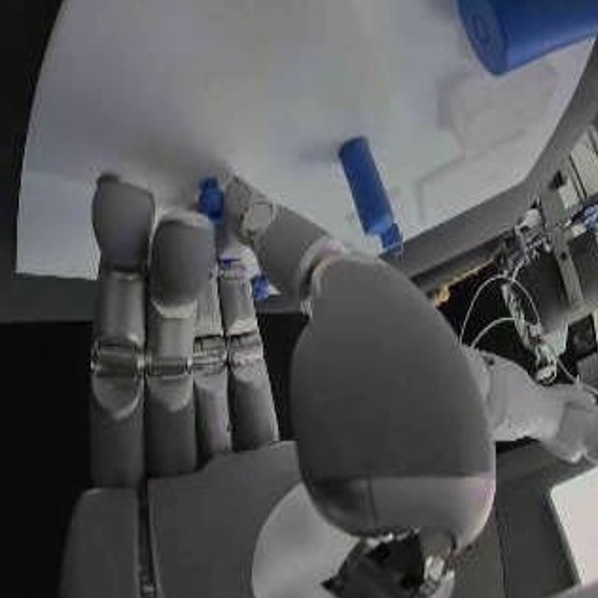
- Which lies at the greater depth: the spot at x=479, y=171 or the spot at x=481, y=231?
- The spot at x=481, y=231.
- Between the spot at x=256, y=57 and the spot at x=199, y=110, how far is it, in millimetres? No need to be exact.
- Approx. 26mm.
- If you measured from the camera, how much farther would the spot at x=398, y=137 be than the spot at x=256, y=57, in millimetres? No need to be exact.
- Approx. 65mm.
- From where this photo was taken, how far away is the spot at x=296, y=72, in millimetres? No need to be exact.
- Approx. 80mm.
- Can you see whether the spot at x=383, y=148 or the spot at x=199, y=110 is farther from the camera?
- The spot at x=383, y=148.
